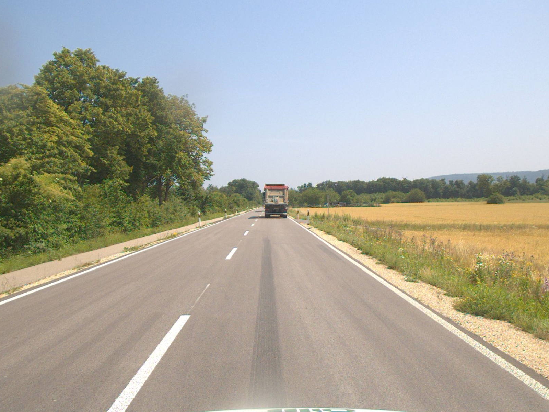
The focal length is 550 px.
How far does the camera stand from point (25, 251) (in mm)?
20576

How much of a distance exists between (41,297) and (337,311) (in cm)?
544

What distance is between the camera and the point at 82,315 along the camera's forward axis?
8.03 m

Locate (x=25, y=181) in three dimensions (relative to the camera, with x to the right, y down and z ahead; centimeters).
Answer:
(-889, -83, 1993)

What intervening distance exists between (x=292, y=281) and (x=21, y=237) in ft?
43.6

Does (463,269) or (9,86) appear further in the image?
(9,86)

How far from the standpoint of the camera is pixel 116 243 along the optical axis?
2919 cm

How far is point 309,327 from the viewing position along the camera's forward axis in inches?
276

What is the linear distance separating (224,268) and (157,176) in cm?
5317

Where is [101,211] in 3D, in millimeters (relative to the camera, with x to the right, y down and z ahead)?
(-9434, 302, 30384)

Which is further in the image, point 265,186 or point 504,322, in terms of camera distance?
point 265,186

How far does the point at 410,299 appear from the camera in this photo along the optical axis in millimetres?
9011

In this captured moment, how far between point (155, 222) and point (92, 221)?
16.7 metres

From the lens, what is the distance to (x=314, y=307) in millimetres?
8343

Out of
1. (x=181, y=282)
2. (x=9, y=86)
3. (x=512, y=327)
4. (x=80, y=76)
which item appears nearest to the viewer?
(x=512, y=327)

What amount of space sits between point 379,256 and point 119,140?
1229 inches

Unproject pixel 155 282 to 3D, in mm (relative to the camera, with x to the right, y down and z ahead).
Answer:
(-2402, 1478, 11243)

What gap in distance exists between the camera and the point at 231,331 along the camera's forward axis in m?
6.83

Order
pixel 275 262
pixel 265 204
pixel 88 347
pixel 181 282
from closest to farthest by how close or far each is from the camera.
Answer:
pixel 88 347
pixel 181 282
pixel 275 262
pixel 265 204

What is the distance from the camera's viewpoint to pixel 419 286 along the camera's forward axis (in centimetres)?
1099

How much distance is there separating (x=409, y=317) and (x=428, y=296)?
2263mm

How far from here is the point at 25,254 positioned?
2042 cm

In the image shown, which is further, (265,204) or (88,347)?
(265,204)
